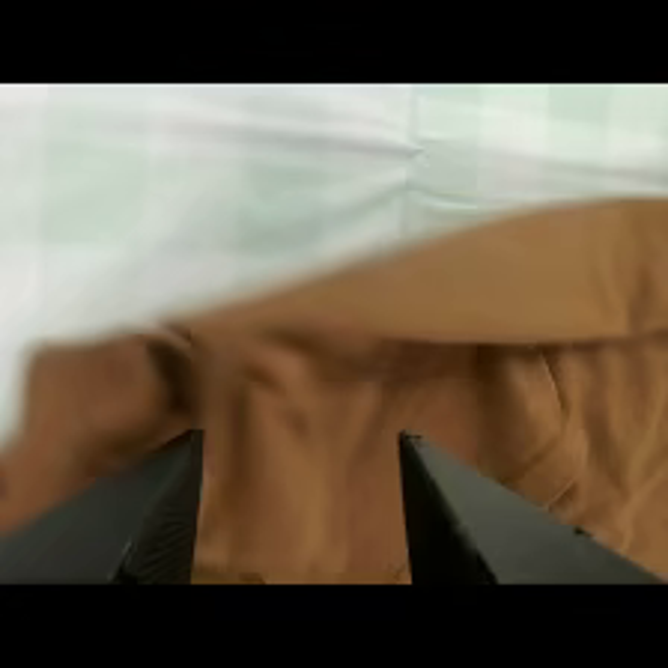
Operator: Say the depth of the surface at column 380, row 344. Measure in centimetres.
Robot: 33.7 cm.
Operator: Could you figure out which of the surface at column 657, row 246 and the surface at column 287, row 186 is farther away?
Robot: The surface at column 657, row 246.
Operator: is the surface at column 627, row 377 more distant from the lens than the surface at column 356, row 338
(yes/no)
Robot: Yes.
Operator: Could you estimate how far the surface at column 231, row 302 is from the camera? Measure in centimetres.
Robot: 31.2 cm.
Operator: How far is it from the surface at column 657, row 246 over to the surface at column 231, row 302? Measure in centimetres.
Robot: 24.4 cm.
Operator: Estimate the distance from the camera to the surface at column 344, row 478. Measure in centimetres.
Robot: 33.6 cm.
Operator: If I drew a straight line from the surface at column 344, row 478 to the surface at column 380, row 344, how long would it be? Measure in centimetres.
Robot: 6.5 cm.
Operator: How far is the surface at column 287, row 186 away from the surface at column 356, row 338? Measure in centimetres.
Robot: 7.5 cm.
